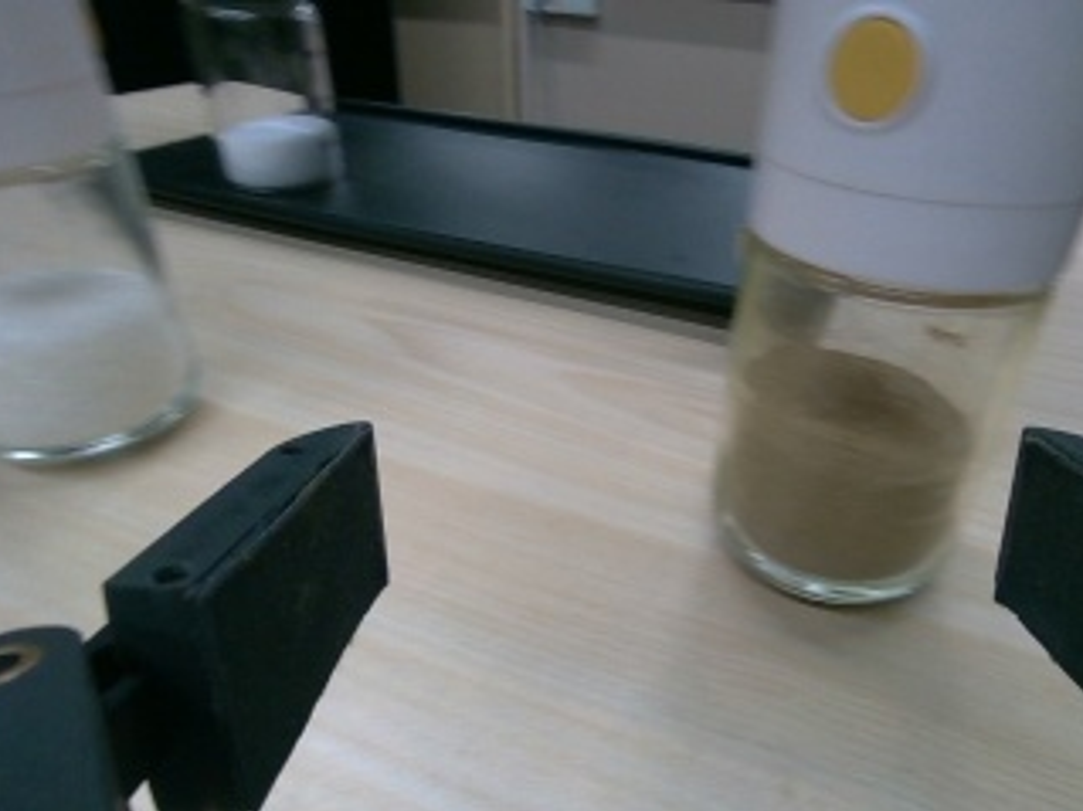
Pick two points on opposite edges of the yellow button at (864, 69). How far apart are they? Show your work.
Actual size ≈ 1.3 cm
Opposite edges: (830, 69), (918, 69)
Apparent size = 918 - 830 = 88 px
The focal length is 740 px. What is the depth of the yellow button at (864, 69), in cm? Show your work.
Depth = focal length × actual size / apparent size = 740 × 1.3 / 88 = 10.9 cm
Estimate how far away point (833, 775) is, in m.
0.138
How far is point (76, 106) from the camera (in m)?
0.166
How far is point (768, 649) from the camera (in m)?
0.161
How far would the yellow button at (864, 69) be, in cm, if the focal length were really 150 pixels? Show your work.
Depth = focal length × actual size / apparent size = 150 × 1.3 / 88 = 2.2 cm
